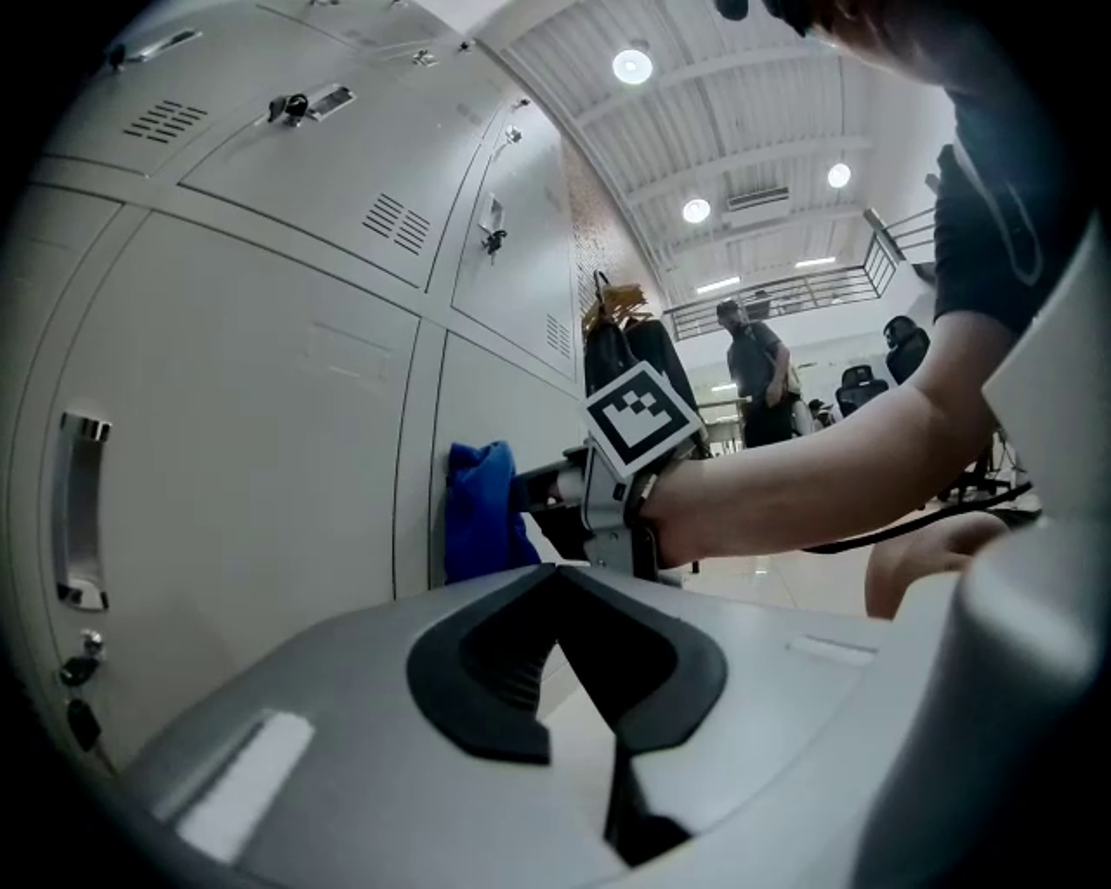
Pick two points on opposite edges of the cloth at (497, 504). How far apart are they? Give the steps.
True size ≈ 6.9 cm
Opposite edges: (445, 515), (527, 498)
Apparent size = √((527 − 445)² + (515 − 498)²) = 84 px
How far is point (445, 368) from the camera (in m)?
0.24
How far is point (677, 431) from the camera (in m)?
0.16
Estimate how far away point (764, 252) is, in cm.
287.6
